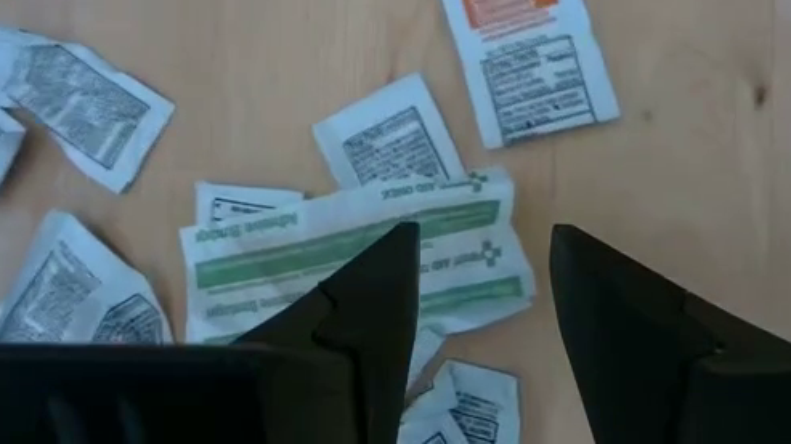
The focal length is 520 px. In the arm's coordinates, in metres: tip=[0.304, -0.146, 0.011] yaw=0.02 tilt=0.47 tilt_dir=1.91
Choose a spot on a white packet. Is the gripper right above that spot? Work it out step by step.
White packet: at (382, 140)
Spot straight below the gripper: (477, 244)
Offset right in the picture ~ -0.023 m
Offset up in the picture ~ 0.026 m
Picture right, in the arm's axes = (cos(yaw), sin(yaw)) = (cos(0.02), sin(0.02)) = (1.000, 0.020)
Picture up, in the arm's axes = (-sin(yaw), cos(yaw)) = (-0.020, 1.000)
Move = offset right * picture right + offset up * picture up = -0.023 * (1.000, 0.020) + 0.026 * (-0.020, 1.000) = (-0.024, 0.026) m
Target = tip + move = (0.304, -0.146) + (-0.024, 0.026) = (0.280, -0.120) m
Length of the move = sqrt((-0.024)**2 + 0.026**2) = 0.035 m
Lined up (within 0.02 m)? 0.035 >= 0.02, so no
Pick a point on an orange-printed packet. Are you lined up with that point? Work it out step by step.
Orange-printed packet: at (539, 85)
Spot straight below the gripper: (477, 244)
Offset right in the picture ~ 0.016 m
Offset up in the picture ~ 0.038 m
Picture right, in the arm's axes = (cos(yaw), sin(yaw)) = (cos(0.02), sin(0.02)) = (1.000, 0.020)
Picture up, in the arm's axes = (-sin(yaw), cos(yaw)) = (-0.020, 1.000)
Move = offset right * picture right + offset up * picture up = 0.016 * (1.000, 0.020) + 0.038 * (-0.020, 1.000) = (0.015, 0.038) m
Target = tip + move = (0.304, -0.146) + (0.015, 0.038) = (0.319, -0.108) m
Length of the move = sqrt(0.015**2 + 0.038**2) = 0.041 m
Lined up (within 0.02 m)? 0.041 >= 0.02, so no
